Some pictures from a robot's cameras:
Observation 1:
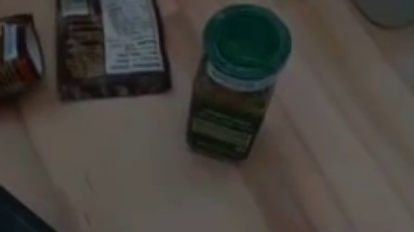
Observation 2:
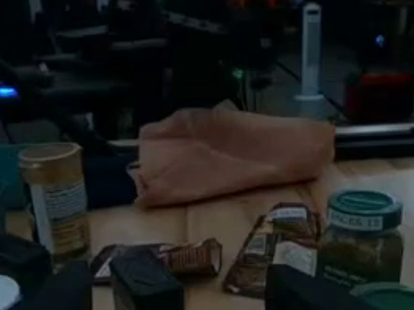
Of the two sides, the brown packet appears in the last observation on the right.
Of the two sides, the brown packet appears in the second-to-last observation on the left.
